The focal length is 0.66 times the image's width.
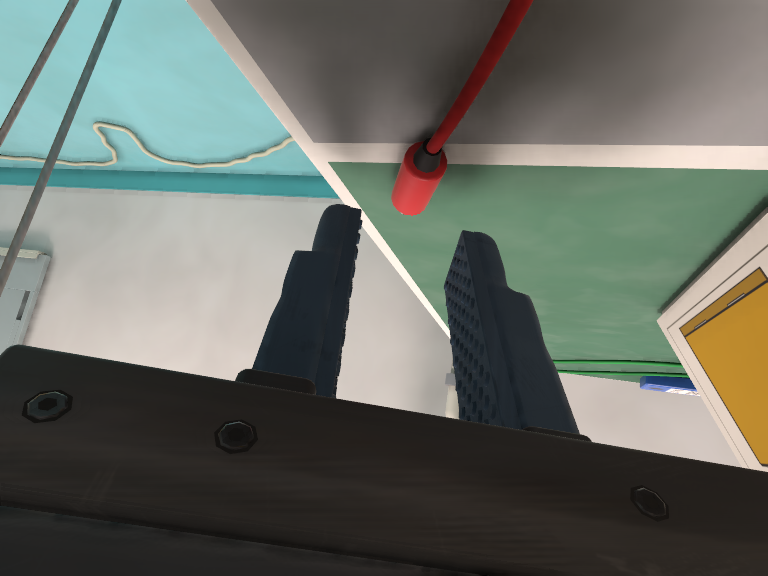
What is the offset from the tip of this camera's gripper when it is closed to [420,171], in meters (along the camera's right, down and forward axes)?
(0.004, -0.022, -0.004)

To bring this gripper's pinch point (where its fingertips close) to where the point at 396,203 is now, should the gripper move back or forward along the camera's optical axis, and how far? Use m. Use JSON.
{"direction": "forward", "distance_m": 0.020}

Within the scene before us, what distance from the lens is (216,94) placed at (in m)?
1.711

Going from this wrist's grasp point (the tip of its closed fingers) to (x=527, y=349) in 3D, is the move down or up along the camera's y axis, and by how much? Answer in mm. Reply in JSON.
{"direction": "down", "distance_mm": 24}

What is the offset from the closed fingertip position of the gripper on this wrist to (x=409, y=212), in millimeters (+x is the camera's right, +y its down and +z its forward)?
(2, -14, 21)

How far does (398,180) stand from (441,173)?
0.054 feet

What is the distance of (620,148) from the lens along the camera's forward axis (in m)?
0.139

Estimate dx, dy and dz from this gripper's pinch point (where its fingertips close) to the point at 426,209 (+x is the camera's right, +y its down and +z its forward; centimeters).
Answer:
(1.0, -1.9, 4.8)

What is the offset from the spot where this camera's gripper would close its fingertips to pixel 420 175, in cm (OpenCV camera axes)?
(0.4, -2.1, -0.4)

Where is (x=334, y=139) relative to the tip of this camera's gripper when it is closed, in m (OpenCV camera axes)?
(-0.021, -0.034, 0.007)

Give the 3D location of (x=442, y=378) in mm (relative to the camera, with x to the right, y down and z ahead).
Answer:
(208, 322, 1832)

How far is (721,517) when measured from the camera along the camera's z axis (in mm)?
63

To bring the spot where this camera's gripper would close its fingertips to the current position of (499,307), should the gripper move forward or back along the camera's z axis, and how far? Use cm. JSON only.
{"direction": "back", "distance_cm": 3.7}

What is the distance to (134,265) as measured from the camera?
2.330 meters

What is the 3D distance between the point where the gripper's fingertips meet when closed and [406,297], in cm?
180.0

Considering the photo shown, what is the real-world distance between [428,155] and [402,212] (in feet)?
0.116

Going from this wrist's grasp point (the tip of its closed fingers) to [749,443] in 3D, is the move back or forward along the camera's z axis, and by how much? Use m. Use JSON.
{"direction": "forward", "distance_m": 0.081}

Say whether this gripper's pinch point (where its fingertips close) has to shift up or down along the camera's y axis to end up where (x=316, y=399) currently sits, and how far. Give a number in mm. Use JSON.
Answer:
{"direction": "down", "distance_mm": 26}

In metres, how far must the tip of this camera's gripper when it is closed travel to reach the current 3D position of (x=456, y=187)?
0.039
